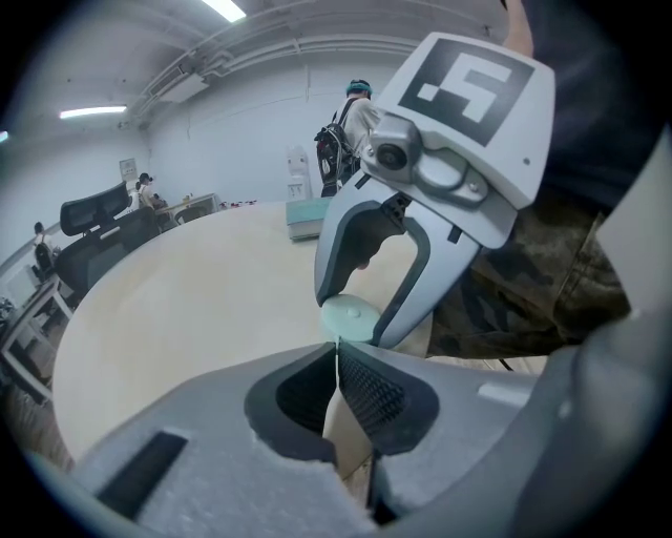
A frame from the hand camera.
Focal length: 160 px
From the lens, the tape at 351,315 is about 12.9 centimetres away.
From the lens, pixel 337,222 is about 12.7 centimetres away.
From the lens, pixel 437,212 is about 9.8 centimetres away.
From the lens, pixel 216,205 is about 255.2 centimetres away.
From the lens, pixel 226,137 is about 193.0 centimetres away.
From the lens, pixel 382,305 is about 17.8 centimetres away.
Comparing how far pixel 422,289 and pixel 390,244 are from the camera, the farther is pixel 390,244.
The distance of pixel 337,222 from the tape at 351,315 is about 7.9 centimetres.
